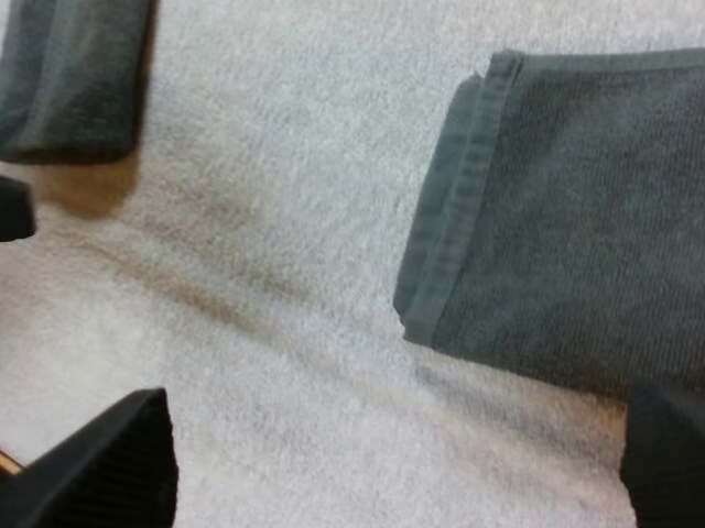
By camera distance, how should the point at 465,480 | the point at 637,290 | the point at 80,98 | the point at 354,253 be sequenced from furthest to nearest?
1. the point at 80,98
2. the point at 354,253
3. the point at 465,480
4. the point at 637,290

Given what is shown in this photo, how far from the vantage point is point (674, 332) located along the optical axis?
27.3 cm

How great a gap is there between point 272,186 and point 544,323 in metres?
0.186

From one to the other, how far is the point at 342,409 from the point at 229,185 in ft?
0.516

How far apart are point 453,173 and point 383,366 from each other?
0.107 meters

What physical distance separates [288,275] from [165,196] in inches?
4.42

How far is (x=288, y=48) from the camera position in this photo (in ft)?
1.351

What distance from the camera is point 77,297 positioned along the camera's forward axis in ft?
1.511

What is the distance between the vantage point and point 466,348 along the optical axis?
31.4 cm

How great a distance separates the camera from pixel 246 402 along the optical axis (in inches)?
15.21

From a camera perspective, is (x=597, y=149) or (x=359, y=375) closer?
(x=597, y=149)

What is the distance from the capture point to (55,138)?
17.11 inches

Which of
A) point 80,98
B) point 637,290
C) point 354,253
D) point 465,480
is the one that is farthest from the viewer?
point 80,98

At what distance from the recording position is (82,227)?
1.538 ft

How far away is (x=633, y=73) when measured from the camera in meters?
0.312

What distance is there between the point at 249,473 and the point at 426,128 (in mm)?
215

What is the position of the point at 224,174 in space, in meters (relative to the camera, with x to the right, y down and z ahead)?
(-0.085, -0.062, 0.419)

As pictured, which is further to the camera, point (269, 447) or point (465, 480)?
point (269, 447)

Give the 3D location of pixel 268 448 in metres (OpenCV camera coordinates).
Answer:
(-0.051, 0.097, 0.375)

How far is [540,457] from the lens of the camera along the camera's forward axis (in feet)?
1.013

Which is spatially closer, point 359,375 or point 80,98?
point 359,375

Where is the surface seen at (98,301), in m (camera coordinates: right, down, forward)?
(-0.175, 0.019, 0.451)

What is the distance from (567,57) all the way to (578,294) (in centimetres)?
11.9
